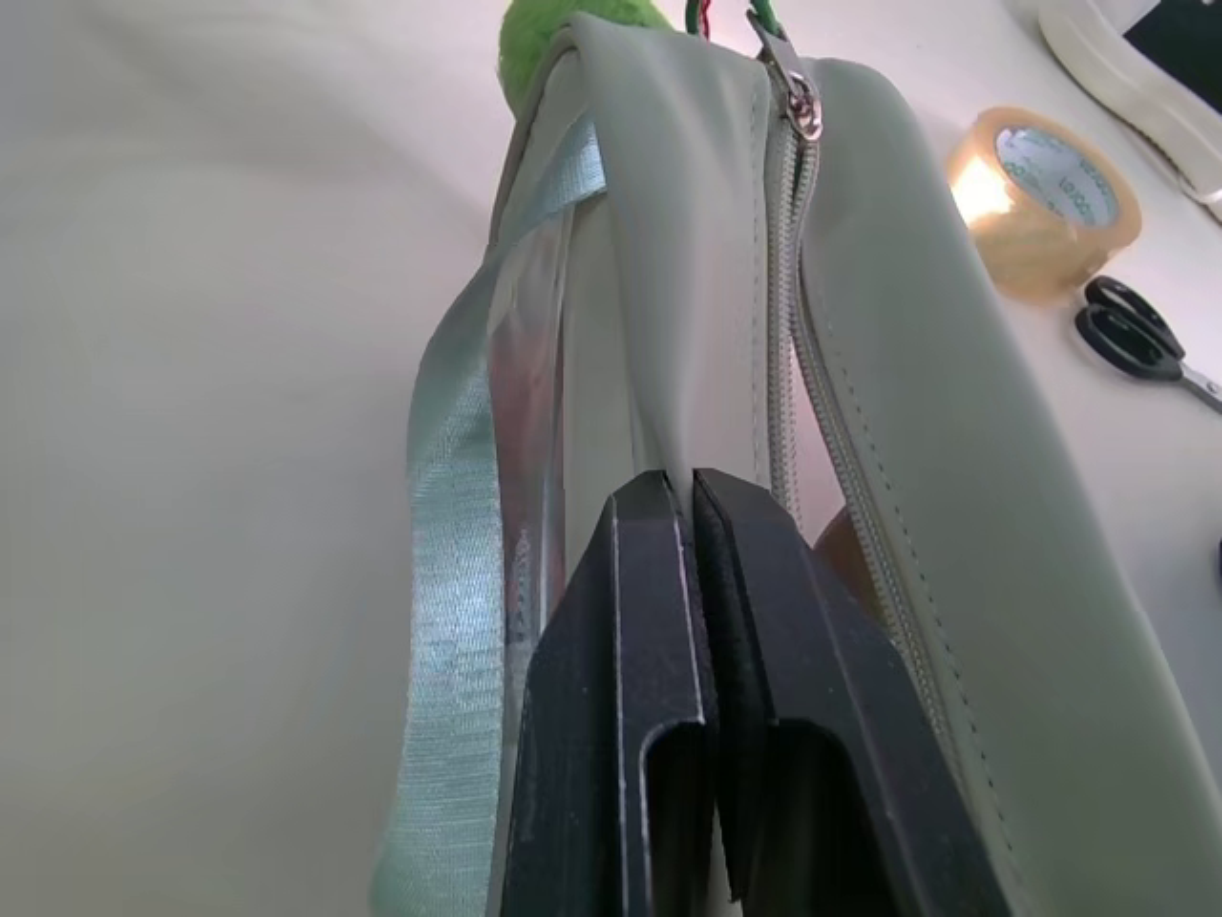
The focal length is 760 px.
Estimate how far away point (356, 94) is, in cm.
32.2
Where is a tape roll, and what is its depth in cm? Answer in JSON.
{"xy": [1075, 195], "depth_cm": 40.5}
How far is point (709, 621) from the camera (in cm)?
7.0
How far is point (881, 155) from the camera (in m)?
0.129
